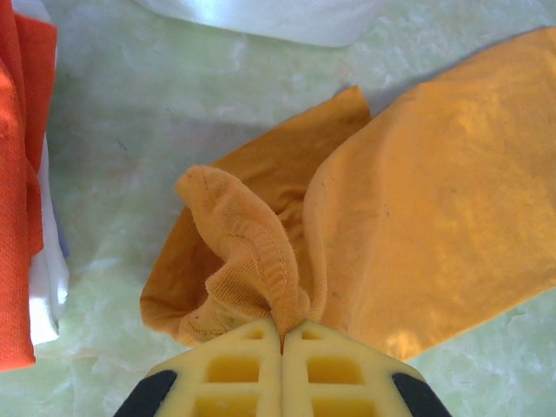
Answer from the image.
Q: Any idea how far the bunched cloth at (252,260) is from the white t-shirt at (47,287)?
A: ~15.2 cm.
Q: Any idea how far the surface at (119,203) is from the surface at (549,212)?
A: ~42.1 cm.
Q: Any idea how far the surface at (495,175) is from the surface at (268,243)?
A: ~34.0 cm.
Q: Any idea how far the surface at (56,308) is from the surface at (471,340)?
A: ~34.1 cm.
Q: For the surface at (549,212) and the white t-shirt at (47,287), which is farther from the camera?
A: The surface at (549,212).
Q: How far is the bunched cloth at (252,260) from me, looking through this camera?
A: ~10.0 cm.
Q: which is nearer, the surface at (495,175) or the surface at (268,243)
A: The surface at (268,243).
